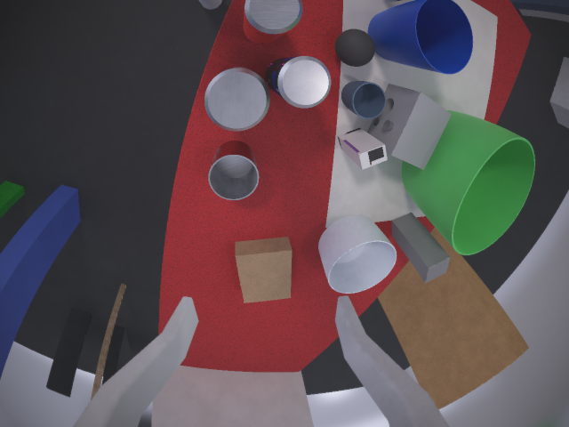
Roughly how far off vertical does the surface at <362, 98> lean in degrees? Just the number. 90
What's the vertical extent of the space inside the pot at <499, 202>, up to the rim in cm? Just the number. 16.7
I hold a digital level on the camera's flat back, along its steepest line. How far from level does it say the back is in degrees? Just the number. 36
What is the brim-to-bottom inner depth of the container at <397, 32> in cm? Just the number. 12.8
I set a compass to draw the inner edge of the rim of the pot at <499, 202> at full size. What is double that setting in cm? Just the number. 22.6
